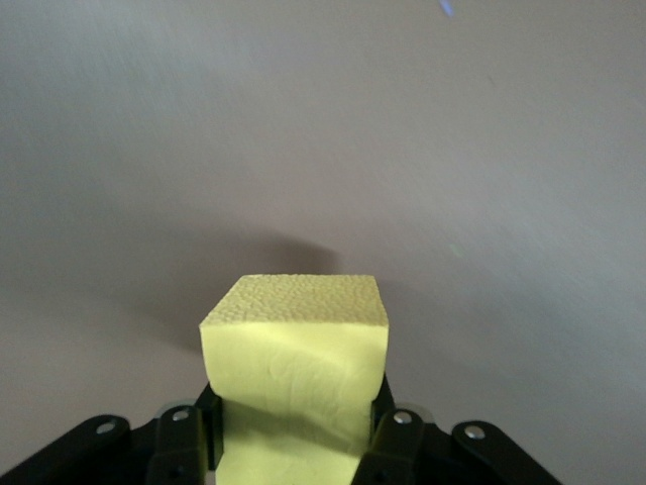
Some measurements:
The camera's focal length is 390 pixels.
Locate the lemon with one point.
not in frame
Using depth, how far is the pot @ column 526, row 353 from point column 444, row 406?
not in the image
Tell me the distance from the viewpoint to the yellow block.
124 mm
